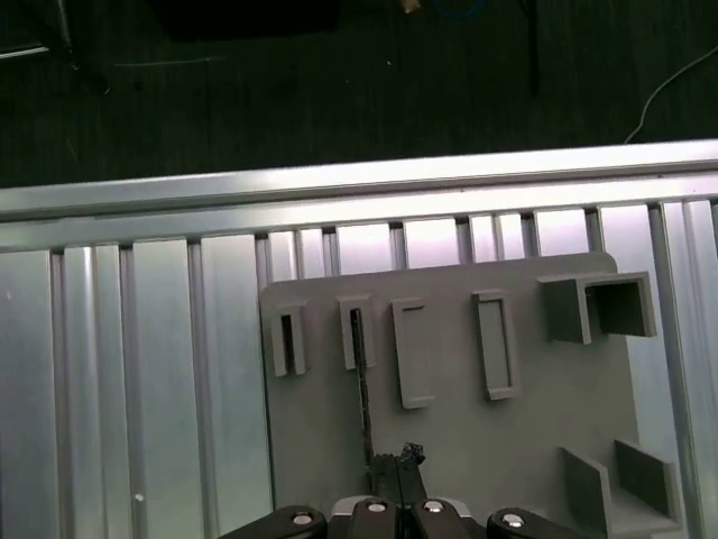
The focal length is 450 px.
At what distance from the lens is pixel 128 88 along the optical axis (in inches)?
41.69

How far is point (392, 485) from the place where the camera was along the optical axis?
14.4 centimetres

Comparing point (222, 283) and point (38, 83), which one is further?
point (38, 83)

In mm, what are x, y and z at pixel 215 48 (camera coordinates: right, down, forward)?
(-343, -549, 1068)

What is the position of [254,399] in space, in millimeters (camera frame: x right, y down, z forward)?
(-59, 70, 252)

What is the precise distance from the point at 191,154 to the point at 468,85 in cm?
69.1

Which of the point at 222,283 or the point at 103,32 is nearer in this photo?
the point at 222,283

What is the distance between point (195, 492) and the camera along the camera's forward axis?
9.82 inches

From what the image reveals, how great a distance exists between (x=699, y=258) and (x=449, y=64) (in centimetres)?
96.5

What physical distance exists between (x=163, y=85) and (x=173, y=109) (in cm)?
6.4

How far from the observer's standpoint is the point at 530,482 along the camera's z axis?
0.249m

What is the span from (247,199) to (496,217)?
5.83 inches

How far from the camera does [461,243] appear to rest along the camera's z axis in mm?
265

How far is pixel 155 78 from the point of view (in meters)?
1.061

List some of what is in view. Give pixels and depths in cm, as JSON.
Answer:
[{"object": "table", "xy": [135, 371], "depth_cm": 25.1}, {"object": "fixture", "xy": [494, 449], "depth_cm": 25.0}]

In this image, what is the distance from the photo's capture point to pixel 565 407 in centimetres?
25.2

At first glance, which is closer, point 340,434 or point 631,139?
point 340,434

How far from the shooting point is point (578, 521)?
0.249m
